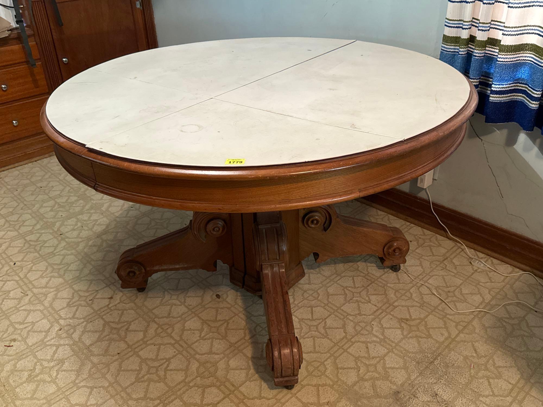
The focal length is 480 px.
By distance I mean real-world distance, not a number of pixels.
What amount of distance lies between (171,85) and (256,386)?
0.93m

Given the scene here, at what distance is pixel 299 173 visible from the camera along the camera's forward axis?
0.93 meters

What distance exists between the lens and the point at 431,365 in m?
1.39

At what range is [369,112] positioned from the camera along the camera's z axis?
3.82 feet

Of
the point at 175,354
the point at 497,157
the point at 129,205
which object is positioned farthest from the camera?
the point at 129,205

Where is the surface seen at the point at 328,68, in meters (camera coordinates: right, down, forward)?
(0.18, -0.43, 1.53)

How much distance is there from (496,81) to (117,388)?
1475 mm

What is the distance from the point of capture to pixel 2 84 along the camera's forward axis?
2.45 m

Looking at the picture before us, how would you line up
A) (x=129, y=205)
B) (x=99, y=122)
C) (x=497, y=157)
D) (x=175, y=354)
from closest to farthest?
(x=99, y=122)
(x=175, y=354)
(x=497, y=157)
(x=129, y=205)

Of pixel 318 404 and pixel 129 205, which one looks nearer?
pixel 318 404

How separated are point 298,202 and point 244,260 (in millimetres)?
708

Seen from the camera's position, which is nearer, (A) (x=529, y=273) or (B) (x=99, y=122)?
(B) (x=99, y=122)

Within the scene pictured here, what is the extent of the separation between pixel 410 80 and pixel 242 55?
2.12 feet

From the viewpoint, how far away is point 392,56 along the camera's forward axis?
1.62m

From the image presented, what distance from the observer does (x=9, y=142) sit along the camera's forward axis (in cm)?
260

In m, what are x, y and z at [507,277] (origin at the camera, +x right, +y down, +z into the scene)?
(0.86, 0.27, 1.74)

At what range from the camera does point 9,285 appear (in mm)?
1780

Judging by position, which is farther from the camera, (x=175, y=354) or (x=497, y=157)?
(x=497, y=157)

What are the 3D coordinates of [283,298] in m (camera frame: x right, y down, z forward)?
(0.04, 0.28, 1.43)

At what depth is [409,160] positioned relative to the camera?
106 cm

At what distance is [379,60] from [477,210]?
740mm

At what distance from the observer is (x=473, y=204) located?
6.18ft

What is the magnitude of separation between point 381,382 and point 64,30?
2405 mm
